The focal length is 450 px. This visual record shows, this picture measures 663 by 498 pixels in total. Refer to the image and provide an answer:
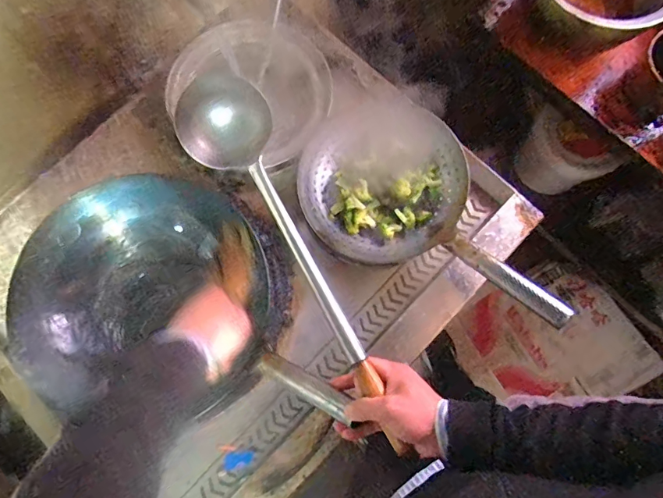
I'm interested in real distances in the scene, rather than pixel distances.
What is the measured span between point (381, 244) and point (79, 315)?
511mm

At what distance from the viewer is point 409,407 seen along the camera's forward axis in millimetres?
499

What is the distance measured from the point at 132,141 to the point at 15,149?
193 mm

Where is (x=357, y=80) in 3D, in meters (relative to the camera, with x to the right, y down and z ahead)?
(0.051, -0.325, 0.870)

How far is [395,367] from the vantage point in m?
0.543

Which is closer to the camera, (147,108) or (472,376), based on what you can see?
(147,108)

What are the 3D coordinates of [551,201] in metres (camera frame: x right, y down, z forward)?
(0.637, -0.136, 1.300)

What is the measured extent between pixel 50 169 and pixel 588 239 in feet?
4.435

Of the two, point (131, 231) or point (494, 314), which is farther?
point (494, 314)

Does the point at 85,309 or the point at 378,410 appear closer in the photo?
the point at 378,410

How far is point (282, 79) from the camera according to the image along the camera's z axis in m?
0.853

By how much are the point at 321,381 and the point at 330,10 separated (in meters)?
0.742

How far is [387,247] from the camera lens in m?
0.777

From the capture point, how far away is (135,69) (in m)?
0.839

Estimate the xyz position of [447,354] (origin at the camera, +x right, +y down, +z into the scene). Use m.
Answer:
(0.367, 0.335, 1.427)

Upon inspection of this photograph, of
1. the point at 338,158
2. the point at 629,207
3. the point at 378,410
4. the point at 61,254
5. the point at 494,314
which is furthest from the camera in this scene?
the point at 494,314

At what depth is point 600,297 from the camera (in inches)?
56.17

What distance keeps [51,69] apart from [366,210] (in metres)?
0.569

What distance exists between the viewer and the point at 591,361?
1.542 meters

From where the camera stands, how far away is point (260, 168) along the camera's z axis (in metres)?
0.588

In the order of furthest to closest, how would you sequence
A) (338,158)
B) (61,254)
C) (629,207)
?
(629,207), (338,158), (61,254)

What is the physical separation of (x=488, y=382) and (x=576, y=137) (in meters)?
0.789

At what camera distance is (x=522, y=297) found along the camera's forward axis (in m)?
0.705
